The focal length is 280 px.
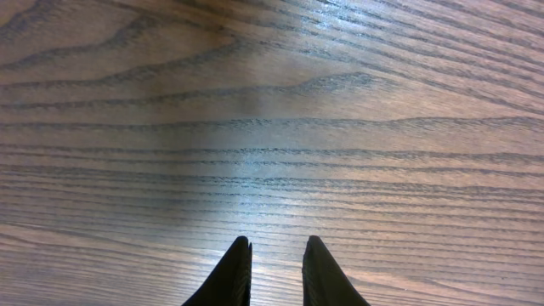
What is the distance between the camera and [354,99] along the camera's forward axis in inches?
4.52

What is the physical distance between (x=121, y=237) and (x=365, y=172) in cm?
13.8

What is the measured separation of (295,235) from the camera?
158 millimetres

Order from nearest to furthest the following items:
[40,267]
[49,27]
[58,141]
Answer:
[49,27], [58,141], [40,267]

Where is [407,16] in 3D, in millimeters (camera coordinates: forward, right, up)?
(98, 48, 49)

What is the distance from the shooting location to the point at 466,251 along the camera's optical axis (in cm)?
17.2

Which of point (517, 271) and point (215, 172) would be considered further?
point (517, 271)

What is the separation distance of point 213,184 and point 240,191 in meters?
0.01

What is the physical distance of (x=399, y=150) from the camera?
0.13m

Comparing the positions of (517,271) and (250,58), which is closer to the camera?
(250,58)

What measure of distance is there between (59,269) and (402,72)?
219mm

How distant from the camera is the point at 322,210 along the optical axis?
148mm

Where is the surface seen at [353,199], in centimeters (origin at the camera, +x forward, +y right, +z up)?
(14.5, 4.2, -2.4)

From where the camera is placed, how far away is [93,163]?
0.419 feet

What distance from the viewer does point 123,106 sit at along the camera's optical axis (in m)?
0.11

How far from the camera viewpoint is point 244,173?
0.439 ft

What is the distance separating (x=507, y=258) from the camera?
0.582ft

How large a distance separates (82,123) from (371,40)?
0.12 meters

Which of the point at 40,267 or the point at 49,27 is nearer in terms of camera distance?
the point at 49,27

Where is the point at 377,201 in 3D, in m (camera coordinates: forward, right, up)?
(0.146, 0.055, -0.025)

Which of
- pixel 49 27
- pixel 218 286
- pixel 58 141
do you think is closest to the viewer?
pixel 218 286

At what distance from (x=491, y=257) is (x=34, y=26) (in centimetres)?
26.3

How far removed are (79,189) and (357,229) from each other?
0.15m
